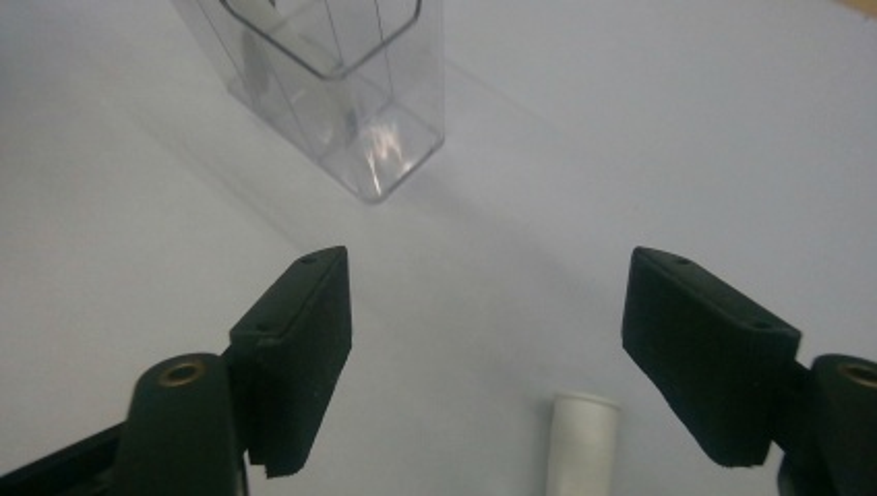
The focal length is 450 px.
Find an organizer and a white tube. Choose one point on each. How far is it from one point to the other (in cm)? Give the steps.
Organizer: pixel (363, 127), depth ≈ 17.9 cm
White tube: pixel (586, 414), depth ≈ 16.6 cm
Offset across the image ≈ 13.8 cm
Depth offset = 17.9 - 16.6 = 1.3 cm
Straight-line distance = √(offset across the image² + depth offset²) = √(13.8² + 1.3²) = 13.9 cm
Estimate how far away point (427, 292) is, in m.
0.213
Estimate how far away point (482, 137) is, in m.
0.249
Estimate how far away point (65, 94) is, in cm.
26.6
